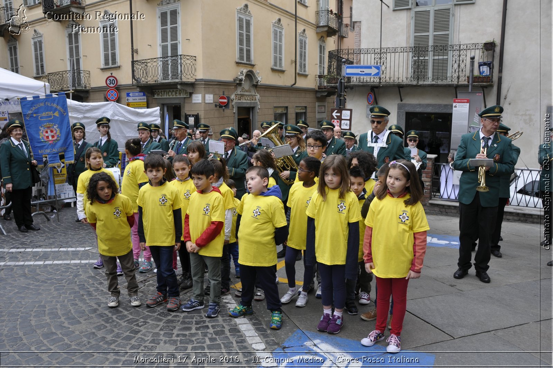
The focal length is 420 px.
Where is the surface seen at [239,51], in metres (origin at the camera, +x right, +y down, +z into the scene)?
(-1.82, -6.50, 20.80)

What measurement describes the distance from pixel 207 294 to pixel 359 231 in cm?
211

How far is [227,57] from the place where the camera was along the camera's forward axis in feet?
65.9

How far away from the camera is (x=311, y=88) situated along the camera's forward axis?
2816 cm

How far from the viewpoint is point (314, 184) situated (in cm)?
479

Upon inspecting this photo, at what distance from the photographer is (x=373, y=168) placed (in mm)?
4809

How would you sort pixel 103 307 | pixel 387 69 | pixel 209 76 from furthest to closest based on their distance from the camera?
pixel 209 76, pixel 387 69, pixel 103 307

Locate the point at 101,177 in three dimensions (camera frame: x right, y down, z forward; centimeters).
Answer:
(-195, -8, 473)

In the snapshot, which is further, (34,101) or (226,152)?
(34,101)

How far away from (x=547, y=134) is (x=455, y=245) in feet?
8.25

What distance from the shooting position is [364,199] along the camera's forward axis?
4645 millimetres

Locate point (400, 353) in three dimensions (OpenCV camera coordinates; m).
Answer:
(1.11, 1.52, 3.81)

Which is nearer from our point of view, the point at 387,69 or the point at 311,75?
the point at 387,69

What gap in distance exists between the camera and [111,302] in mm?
4855

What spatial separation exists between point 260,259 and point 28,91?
8604 mm

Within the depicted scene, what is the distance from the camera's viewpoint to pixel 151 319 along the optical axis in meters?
4.59

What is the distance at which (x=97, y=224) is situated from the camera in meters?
4.86

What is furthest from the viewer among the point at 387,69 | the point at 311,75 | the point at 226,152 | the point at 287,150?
the point at 311,75

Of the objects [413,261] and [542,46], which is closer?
[413,261]

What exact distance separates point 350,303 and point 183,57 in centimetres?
1646

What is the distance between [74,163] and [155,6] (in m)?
13.1

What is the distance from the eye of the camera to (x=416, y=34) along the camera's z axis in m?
13.7

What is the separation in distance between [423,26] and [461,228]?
9.82 m
